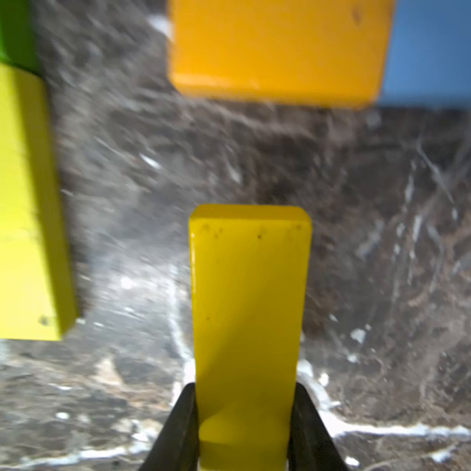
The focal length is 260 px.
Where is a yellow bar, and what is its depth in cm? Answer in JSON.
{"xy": [249, 242], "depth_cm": 6.5}
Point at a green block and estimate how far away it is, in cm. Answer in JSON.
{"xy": [0, 36], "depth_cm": 7.6}
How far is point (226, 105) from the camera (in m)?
0.090
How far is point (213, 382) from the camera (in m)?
0.077
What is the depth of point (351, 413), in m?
0.121
